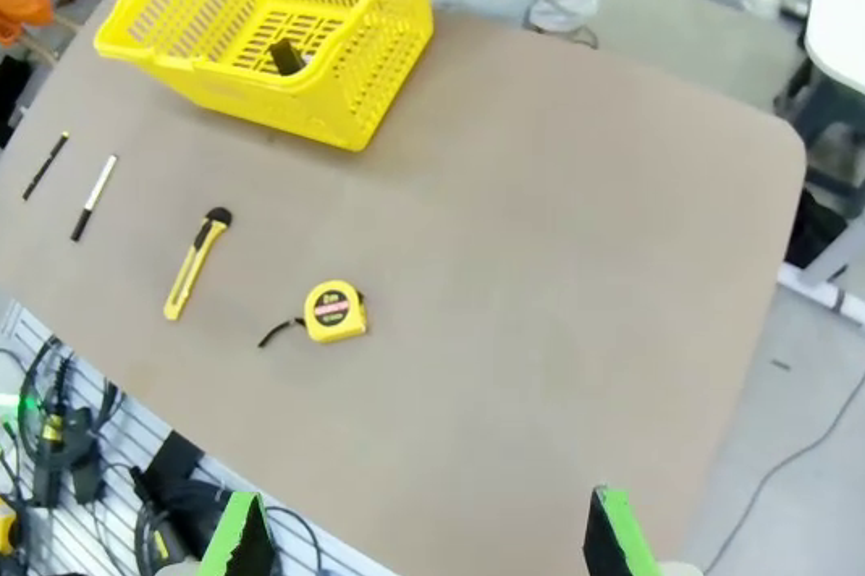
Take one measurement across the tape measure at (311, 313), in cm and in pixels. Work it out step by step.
True size ≈ 5.3 cm
Opposite edges: (310, 290), (314, 340)
Apparent size = √((314 − 310)² + (340 − 290)²) = 50 px
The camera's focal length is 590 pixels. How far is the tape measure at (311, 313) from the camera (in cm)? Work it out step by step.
Depth = focal length × true size ÷ apparent size = 590 × 5.3 ÷ 50 = 62.5 cm
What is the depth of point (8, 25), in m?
1.85
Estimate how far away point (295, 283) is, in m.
0.62
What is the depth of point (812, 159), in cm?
139.2
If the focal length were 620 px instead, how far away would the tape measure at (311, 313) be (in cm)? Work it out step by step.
Depth = focal length × true size ÷ apparent size = 620 × 5.3 ÷ 50 = 65.7 cm
